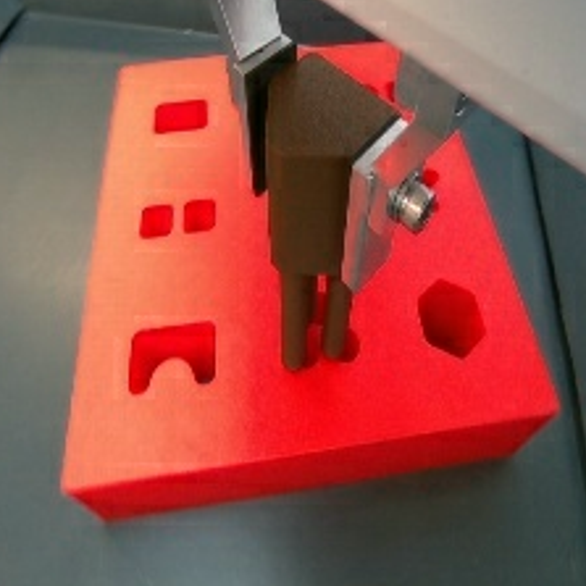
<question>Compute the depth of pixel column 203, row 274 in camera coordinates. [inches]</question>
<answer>8.7 inches.</answer>
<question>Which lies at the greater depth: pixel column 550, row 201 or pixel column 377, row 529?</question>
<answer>Pixel column 550, row 201.</answer>
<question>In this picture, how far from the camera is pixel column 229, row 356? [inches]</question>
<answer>8.0 inches.</answer>
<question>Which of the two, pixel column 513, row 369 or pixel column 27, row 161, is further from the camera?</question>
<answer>Pixel column 27, row 161.</answer>
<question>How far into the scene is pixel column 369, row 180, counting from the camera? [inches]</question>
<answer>4.4 inches.</answer>
